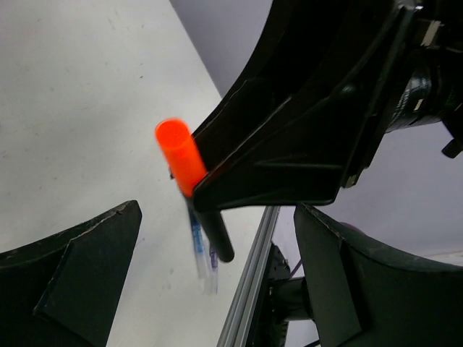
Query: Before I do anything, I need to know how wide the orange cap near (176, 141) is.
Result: 1.5 centimeters.
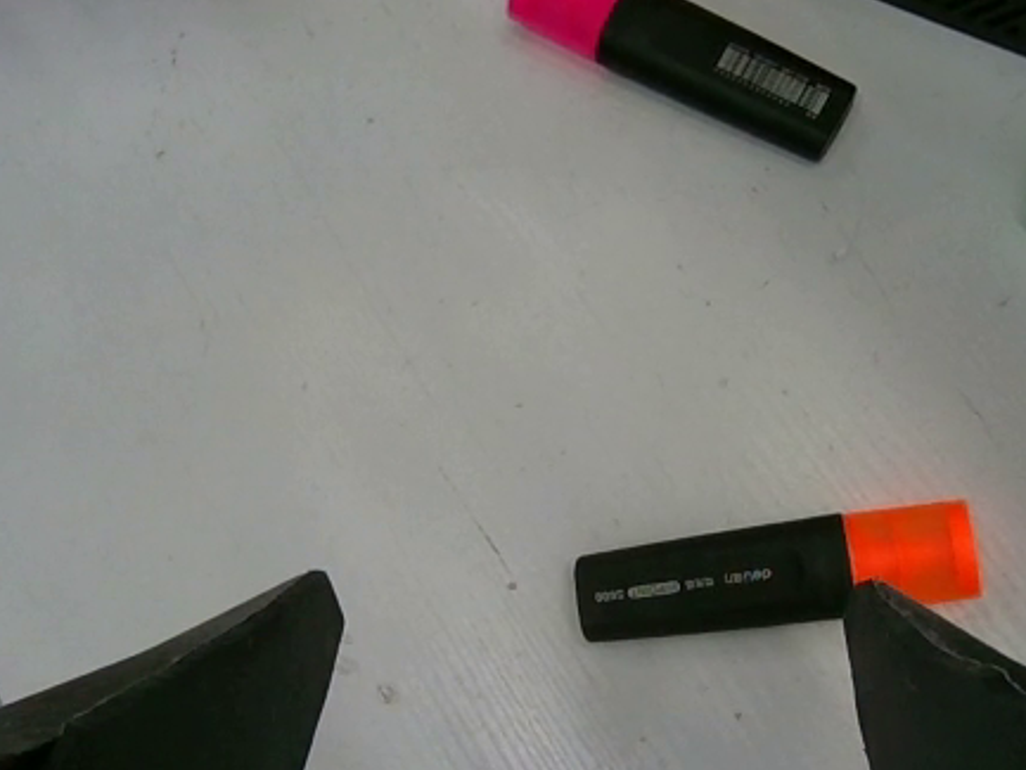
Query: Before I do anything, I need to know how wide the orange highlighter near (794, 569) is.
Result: 2.6 centimeters.
